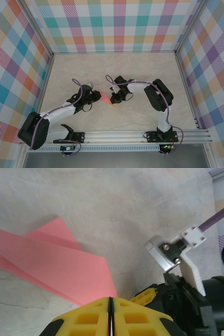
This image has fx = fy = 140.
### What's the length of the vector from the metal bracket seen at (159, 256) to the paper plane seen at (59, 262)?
4.4 in

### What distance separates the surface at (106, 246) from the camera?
7.6 in

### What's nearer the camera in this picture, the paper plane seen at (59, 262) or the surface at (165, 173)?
the paper plane seen at (59, 262)

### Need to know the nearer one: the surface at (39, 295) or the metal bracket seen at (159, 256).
the surface at (39, 295)

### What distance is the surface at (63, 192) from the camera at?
6.3 in

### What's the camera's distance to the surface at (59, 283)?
5.8 in

